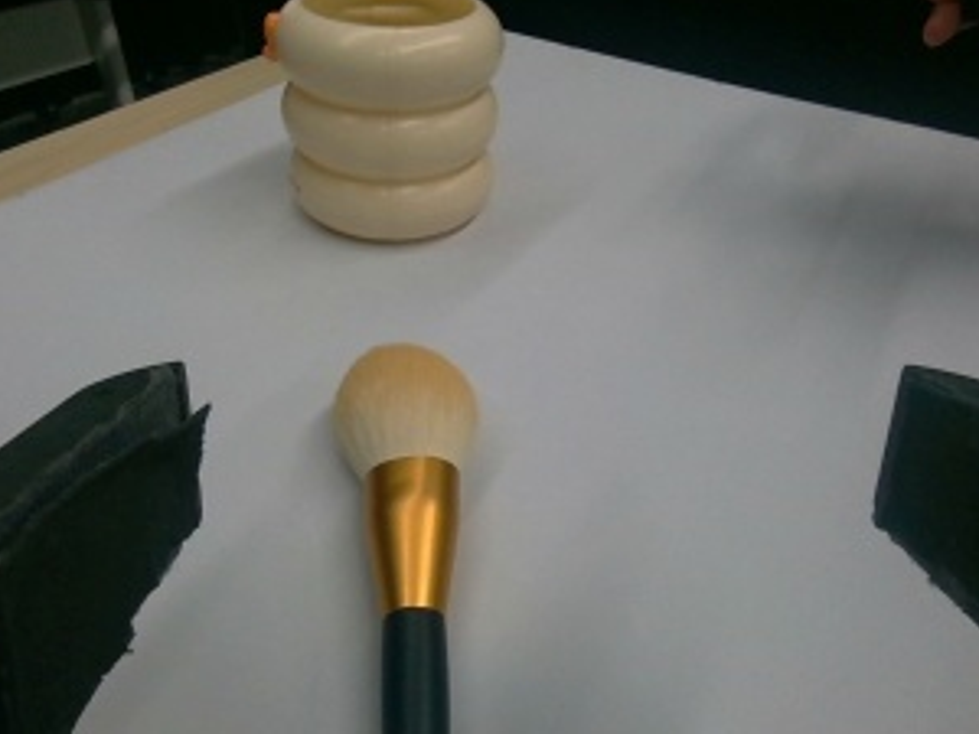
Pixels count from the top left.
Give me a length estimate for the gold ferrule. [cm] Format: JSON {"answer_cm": 4.3}
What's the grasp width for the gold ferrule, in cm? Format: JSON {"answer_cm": 2.4}
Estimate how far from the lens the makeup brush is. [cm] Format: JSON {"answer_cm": 22.3}
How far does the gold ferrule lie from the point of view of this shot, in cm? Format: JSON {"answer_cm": 21.0}
